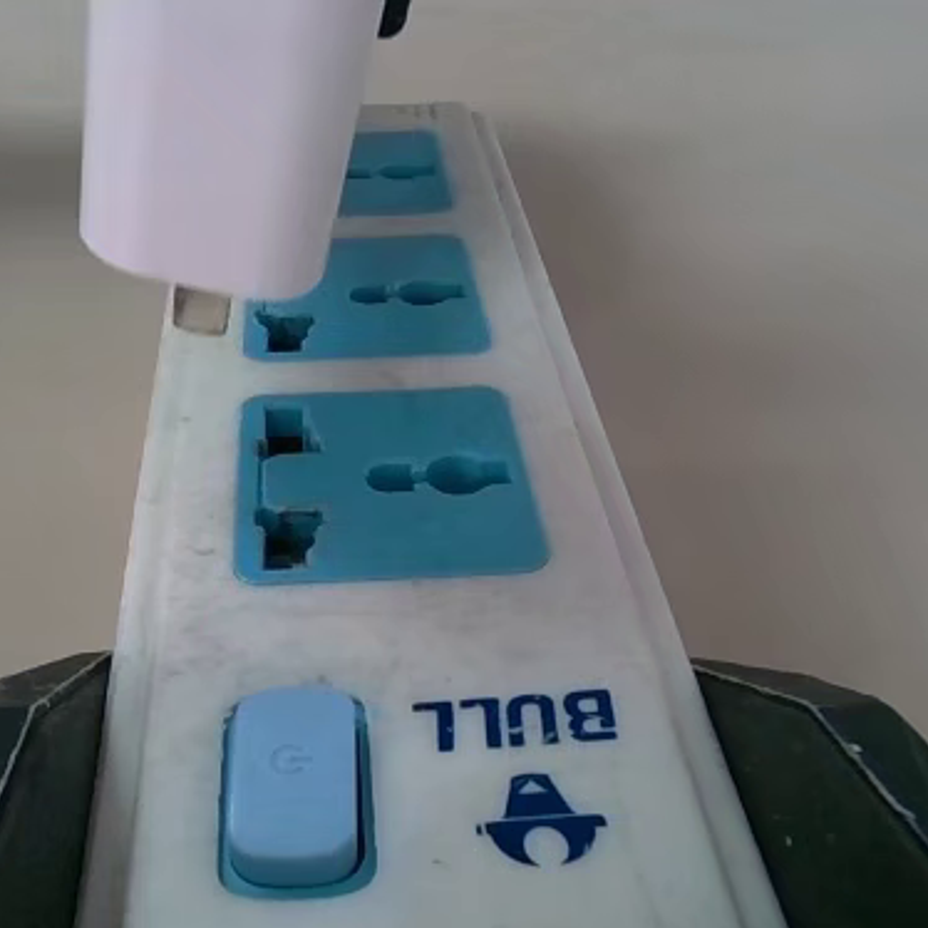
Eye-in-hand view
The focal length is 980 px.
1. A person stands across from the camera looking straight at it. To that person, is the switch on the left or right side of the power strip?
right
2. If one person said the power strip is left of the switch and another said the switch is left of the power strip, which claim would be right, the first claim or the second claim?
the second claim
